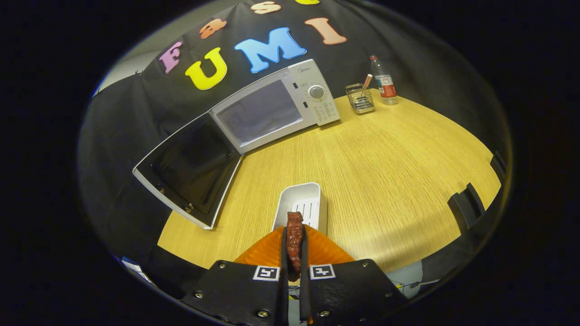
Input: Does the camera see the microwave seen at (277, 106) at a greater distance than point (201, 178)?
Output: Yes.
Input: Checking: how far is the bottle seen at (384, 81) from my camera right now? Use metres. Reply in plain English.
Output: 0.322 meters or so.
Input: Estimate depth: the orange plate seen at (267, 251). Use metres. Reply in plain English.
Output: I'd estimate 0.092 meters.
